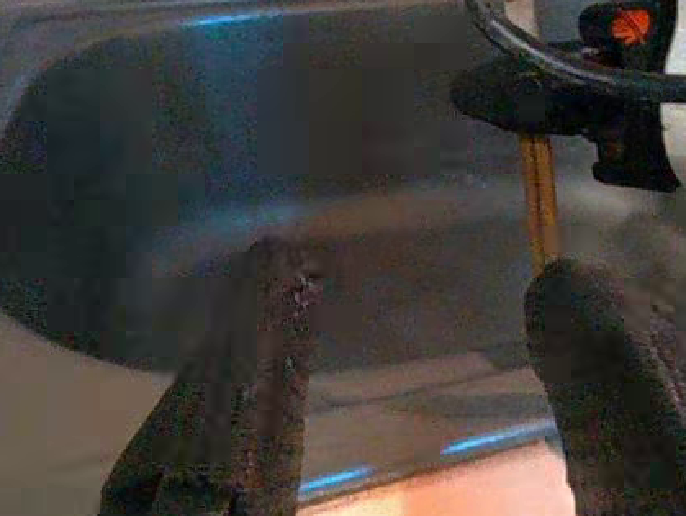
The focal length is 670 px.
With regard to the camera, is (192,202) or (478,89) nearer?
(478,89)

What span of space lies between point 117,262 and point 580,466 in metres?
0.352

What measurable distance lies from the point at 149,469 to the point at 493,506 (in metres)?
0.075

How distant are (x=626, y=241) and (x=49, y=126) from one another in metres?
0.401

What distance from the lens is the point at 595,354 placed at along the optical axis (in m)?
0.080

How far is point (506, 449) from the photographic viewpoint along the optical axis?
0.415 feet

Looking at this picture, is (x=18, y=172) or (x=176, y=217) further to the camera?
(x=176, y=217)

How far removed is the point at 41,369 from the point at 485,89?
16.6 cm

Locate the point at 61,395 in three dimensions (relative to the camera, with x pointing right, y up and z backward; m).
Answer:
(-0.063, -0.031, -0.148)

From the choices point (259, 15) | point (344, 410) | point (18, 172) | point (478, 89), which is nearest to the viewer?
point (344, 410)

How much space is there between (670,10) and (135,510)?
0.187m

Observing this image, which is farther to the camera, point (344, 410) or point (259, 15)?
point (259, 15)

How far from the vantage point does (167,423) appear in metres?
0.070

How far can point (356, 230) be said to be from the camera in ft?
1.650

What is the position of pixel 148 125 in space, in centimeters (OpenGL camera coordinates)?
(-12.0, 8.1, -40.7)

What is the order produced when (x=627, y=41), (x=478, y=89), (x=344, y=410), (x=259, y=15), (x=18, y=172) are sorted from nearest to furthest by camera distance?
(x=344, y=410)
(x=627, y=41)
(x=478, y=89)
(x=18, y=172)
(x=259, y=15)

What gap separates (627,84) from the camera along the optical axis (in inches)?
5.48

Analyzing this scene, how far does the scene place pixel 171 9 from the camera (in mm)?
417

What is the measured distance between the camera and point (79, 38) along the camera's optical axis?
1.240 feet

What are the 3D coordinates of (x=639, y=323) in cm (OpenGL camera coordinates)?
(3.6, -0.8, -7.8)

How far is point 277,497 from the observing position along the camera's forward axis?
7.1cm

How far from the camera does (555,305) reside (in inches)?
3.81

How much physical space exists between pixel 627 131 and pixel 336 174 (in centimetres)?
31.0
